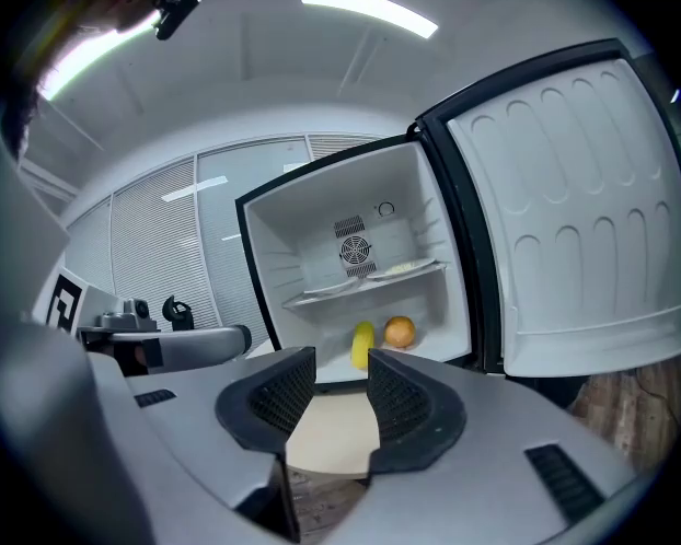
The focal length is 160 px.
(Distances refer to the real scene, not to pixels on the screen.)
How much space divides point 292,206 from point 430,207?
29.8 cm

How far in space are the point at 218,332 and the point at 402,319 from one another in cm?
34.8

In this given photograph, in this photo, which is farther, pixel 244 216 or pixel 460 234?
pixel 244 216

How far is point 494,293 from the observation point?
18.7 cm

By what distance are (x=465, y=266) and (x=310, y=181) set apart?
12.43 inches

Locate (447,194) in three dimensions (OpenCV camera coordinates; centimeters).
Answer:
(16.7, -12.2, 21.8)

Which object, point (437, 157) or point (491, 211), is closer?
point (491, 211)

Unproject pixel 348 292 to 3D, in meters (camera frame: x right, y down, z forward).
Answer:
(0.016, 0.040, 0.321)

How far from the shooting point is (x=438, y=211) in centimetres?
25.3

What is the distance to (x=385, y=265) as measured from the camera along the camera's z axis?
0.46m

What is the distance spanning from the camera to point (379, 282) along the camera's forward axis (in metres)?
0.31

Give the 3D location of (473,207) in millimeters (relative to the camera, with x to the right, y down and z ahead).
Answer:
(184, -90, 184)

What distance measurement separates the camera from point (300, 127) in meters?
1.37

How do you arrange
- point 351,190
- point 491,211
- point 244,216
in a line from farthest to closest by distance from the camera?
1. point 351,190
2. point 244,216
3. point 491,211

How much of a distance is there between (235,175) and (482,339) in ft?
5.83

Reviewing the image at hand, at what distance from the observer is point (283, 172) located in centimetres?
130.8

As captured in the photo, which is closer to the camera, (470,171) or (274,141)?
(470,171)

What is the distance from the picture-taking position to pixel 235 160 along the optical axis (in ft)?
3.87

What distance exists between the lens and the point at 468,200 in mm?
186

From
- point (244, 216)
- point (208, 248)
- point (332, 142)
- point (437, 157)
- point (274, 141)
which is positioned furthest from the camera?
point (332, 142)

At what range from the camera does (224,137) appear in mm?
1131

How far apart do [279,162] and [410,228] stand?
57.20 inches

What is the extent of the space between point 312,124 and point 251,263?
1923 mm
